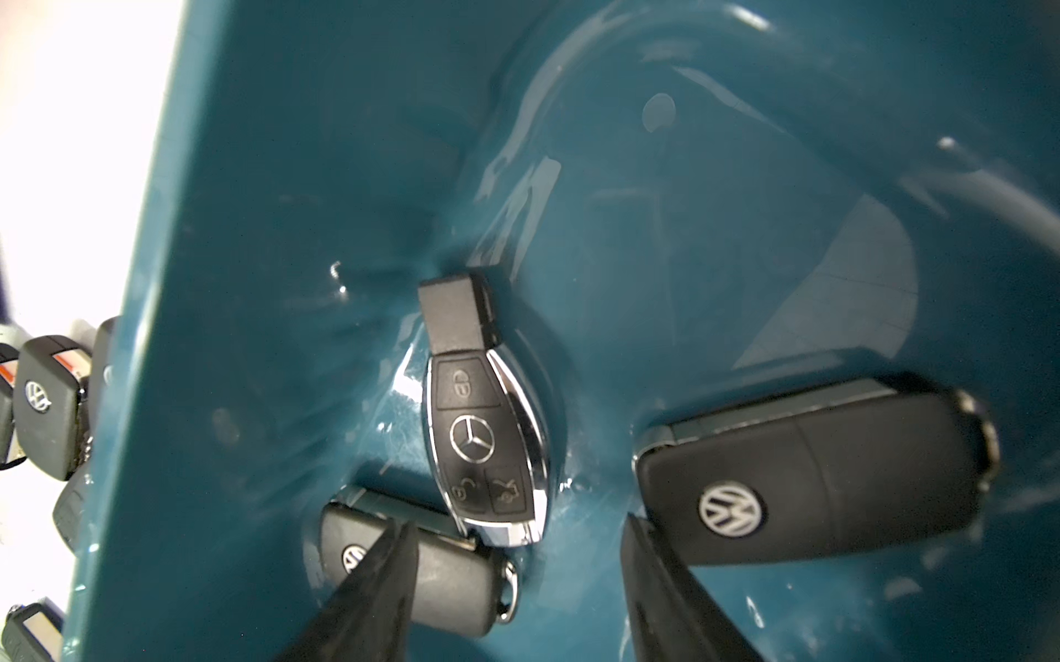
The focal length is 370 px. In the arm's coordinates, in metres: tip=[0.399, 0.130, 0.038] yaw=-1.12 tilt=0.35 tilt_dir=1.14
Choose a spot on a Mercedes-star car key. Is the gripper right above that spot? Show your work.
Mercedes-star car key: at (482, 447)
Going straight down, the gripper lands at: (524, 520)
Gap right in the picture: about -0.012 m
Gap up in the picture: about 0.019 m
Picture right, in the arm's axes = (cos(yaw), sin(yaw)) = (cos(-1.12), sin(-1.12)) = (0.436, -0.900)
Picture up, in the arm's axes = (-sin(yaw), cos(yaw)) = (0.900, 0.436)
Move = gap right * picture right + gap up * picture up = -0.012 * (0.436, -0.900) + 0.019 * (0.900, 0.436) = (0.012, 0.019) m
Target = tip + move = (0.399, 0.130) + (0.012, 0.019) = (0.411, 0.149) m
Distance to move = sqrt(0.012^2 + 0.019^2) = 0.022 m
Lined up (within 0.02 m)? 0.022 >= 0.02, so no
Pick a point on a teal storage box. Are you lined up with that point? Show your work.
Teal storage box: at (229, 229)
Going straight down, the gripper lands at: (524, 520)
Gap right in the picture: about -0.037 m
Gap up in the picture: about 0.071 m
Picture right, in the arm's axes = (cos(yaw), sin(yaw)) = (cos(-1.12), sin(-1.12)) = (0.436, -0.900)
Picture up, in the arm's axes = (-sin(yaw), cos(yaw)) = (0.900, 0.436)
Move = gap right * picture right + gap up * picture up = -0.037 * (0.436, -0.900) + 0.071 * (0.900, 0.436) = (0.048, 0.064) m
Target = tip + move = (0.399, 0.130) + (0.048, 0.064) = (0.447, 0.194) m
Distance to move = sqrt(0.048^2 + 0.064^2) = 0.080 m
Lined up (within 0.02 m)? 0.080 >= 0.02, so no
